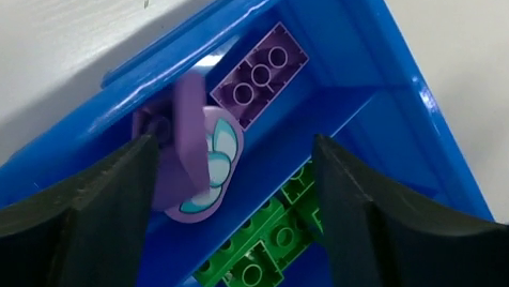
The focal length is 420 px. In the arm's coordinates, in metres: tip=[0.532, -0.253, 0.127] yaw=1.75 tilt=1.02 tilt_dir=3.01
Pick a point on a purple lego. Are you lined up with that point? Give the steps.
Purple lego: at (277, 58)
Going straight down, the gripper lands at: (192, 139)
Gap right in the picture ≈ 0.068 m
Gap up in the picture ≈ 0.047 m
Picture right, in the arm's axes = (cos(yaw), sin(yaw)) = (cos(1.75), sin(1.75)) = (-0.178, 0.984)
Picture up, in the arm's axes = (-sin(yaw), cos(yaw)) = (-0.984, -0.178)
Move = gap right * picture right + gap up * picture up = 0.068 * (-0.178, 0.984) + 0.047 * (-0.984, -0.178) = (-0.058, 0.059) m
Goal = tip + move = (0.532, -0.253) + (-0.058, 0.059) = (0.474, -0.194) m
Length of the move = sqrt((-0.058)^2 + 0.059^2) = 0.083 m
Lined up (within 0.02 m)? 0.083 >= 0.02, so no
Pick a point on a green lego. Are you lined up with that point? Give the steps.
Green lego: at (253, 275)
Going straight down, the gripper lands at: (192, 139)
Gap right in the picture ≈ 0.054 m
Gap up in the picture ≈ -0.083 m
Picture right, in the arm's axes = (cos(yaw), sin(yaw)) = (cos(1.75), sin(1.75)) = (-0.178, 0.984)
Picture up, in the arm's axes = (-sin(yaw), cos(yaw)) = (-0.984, -0.178)
Move = gap right * picture right + gap up * picture up = 0.054 * (-0.178, 0.984) + (-0.083) * (-0.984, -0.178) = (0.072, 0.068) m
Goal = tip + move = (0.532, -0.253) + (0.072, 0.068) = (0.604, -0.185) m
Length of the move = sqrt(0.072^2 + 0.068^2) = 0.099 m
Lined up (within 0.02 m)? 0.099 >= 0.02, so no
